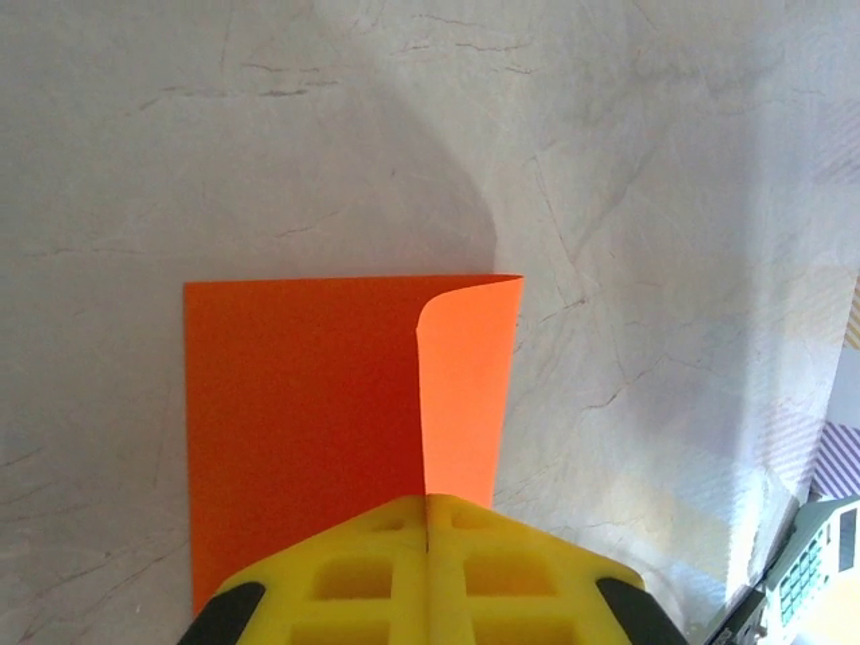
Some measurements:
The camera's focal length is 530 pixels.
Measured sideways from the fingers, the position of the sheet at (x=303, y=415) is 0.027 metres left.
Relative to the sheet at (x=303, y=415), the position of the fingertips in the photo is lower.
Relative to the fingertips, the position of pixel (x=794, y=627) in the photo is lower.
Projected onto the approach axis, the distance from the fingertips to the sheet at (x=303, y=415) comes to 0.027 metres.
